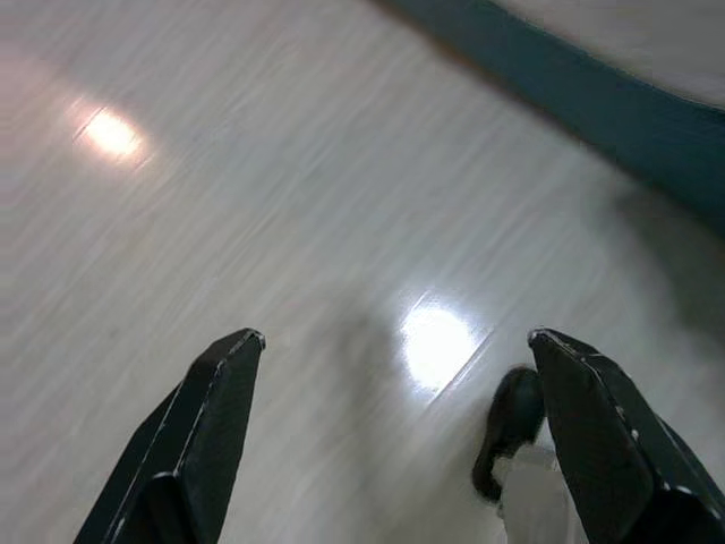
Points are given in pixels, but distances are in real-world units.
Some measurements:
- how far apart the spot at pixel column 373, row 270 and the spot at pixel column 376, row 227
Roughly is fine.
- 7 cm
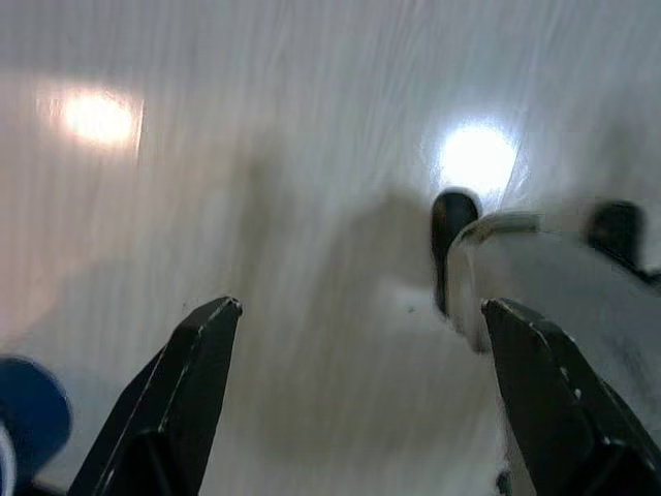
- how far apart the spot at pixel column 235, row 237 and the spot at pixel column 19, row 161
Roughly is fine.
- 40 cm
